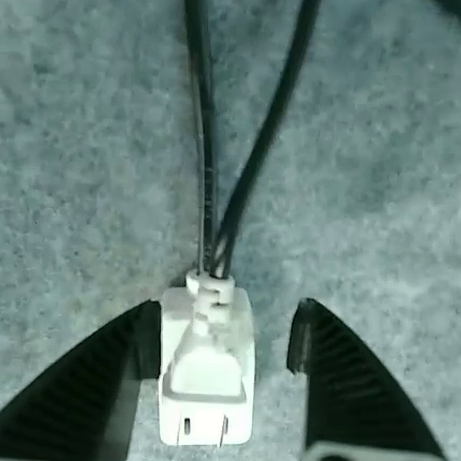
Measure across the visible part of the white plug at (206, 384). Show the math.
Actual size ≈ 5.3 cm
Endpoints: (206, 274), (206, 444)
Size in the image = 444 − 274 = 170 px
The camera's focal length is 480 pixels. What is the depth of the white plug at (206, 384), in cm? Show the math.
Distance from the camera = focal length × actual size ÷ size in the image = 480 × 5.3 ÷ 170 = 15.0 cm
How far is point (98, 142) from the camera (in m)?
0.136
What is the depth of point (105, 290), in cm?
15.5
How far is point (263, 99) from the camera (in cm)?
13.4
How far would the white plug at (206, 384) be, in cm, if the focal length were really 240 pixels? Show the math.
Distance from the camera = focal length × actual size ÷ size in the image = 240 × 5.3 ÷ 170 = 7.5 cm
